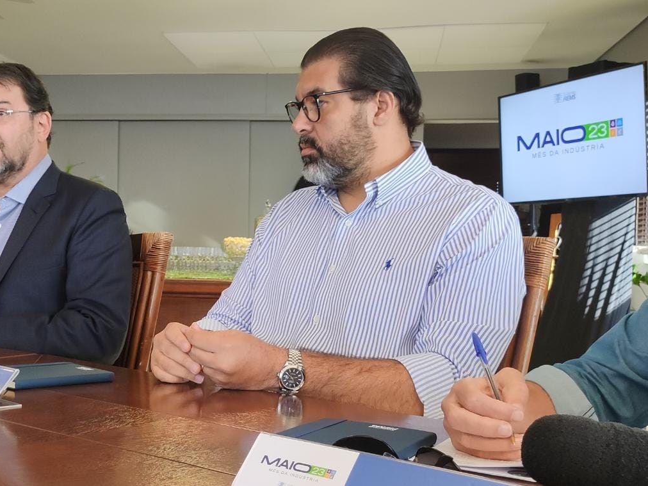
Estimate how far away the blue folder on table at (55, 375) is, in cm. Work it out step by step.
Endpoints: (9, 384), (113, 376)
Real size ≈ 14.3 cm
Size in pixels = √((113 − 9)² + (384 − 376)²) = 104 px
Focal length ≈ 720 px
Depth = focal length × real size / size in pixels = 720 × 14.3 / 104 = 99.0 cm
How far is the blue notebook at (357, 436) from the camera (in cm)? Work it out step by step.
Endpoints: (278, 433), (436, 442)
Real size ≈ 14.8 cm
Size in pixels = √((436 − 278)² + (442 − 433)²) = 158 px
Depth = focal length × real size / size in pixels = 720 × 14.8 / 158 = 67.4 cm
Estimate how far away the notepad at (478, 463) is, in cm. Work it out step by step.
Endpoints: (434, 447), (531, 478)
Real size ≈ 9.1 cm
Size in pixels = √((531 − 434)² + (478 − 447)²) = 102 px
Depth = focal length × real size / size in pixels = 720 × 9.1 / 102 = 64.2 cm
